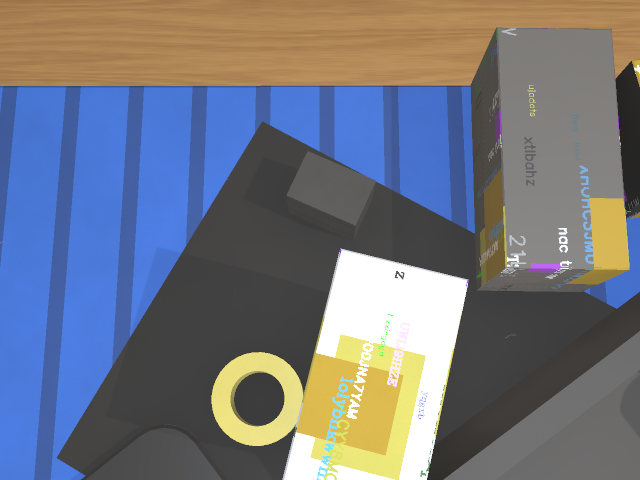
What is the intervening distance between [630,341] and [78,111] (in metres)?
0.368

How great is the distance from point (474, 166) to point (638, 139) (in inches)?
4.00

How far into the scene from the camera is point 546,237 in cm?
40.1

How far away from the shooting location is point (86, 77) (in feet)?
4.701

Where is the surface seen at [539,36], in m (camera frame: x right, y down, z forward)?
(0.125, -0.116, 0.427)

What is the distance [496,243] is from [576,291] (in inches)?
3.38

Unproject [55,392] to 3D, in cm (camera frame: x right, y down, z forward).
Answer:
(-16.3, 9.4, 46.3)

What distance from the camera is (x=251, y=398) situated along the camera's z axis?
462mm

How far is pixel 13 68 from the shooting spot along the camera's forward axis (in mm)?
1438

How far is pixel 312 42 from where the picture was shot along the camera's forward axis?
1.446 m

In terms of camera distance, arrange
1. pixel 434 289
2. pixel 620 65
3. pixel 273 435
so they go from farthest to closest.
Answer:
pixel 620 65
pixel 273 435
pixel 434 289

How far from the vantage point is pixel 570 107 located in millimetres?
418

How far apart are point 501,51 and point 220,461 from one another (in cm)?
29.2

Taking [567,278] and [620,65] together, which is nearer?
[567,278]

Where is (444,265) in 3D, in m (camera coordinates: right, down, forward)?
(0.079, 0.016, 0.479)

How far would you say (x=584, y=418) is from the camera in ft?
1.492

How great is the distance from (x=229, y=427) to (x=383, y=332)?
0.528 ft

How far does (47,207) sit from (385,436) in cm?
29.1

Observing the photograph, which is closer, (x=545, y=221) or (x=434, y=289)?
(x=434, y=289)

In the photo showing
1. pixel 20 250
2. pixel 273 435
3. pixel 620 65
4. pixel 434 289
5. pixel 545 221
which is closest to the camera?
pixel 434 289

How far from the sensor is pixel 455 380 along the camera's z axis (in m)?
0.463

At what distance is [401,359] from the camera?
0.316 metres
